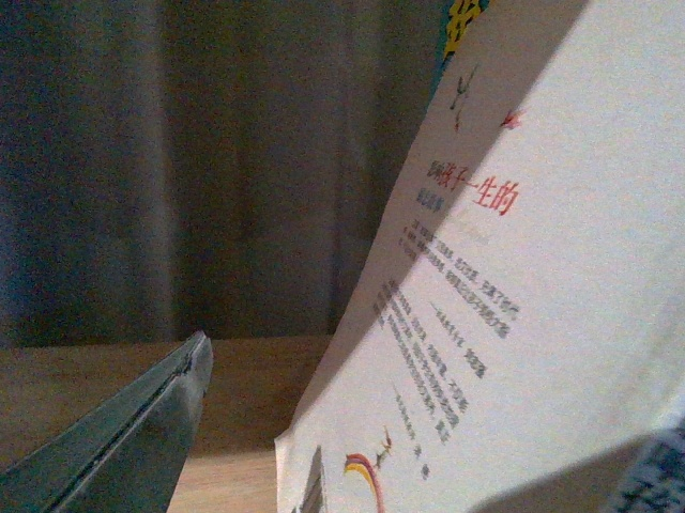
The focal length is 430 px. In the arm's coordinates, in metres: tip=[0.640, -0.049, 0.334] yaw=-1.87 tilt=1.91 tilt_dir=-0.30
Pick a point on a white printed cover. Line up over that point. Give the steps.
White printed cover: pixel (514, 267)
Spot straight below the gripper: (373, 463)
Offset right in the image ~ 0.024 m
Offset up in the image ~ -0.014 m (measured in the arm's xy plane; from this camera angle, the point appears above the landing spot)
Image right, in the arm's axes = (cos(yaw), sin(yaw)) = (cos(-1.87), sin(-1.87)) = (-0.295, -0.956)
Image up, in the arm's axes = (-sin(yaw), cos(yaw)) = (0.956, -0.295)
Move = offset right * image right + offset up * image up = 0.024 * (-0.295, -0.956) + (-0.014) * (0.956, -0.295) = (-0.020, -0.019) m
Target = tip + move = (0.640, -0.049) + (-0.020, -0.019) = (0.620, -0.068) m
Length of the move = sqrt((-0.020)**2 + (-0.019)**2) = 0.028 m
Lined up before moving (within 0.02 m)? 0.028 >= 0.02, so no
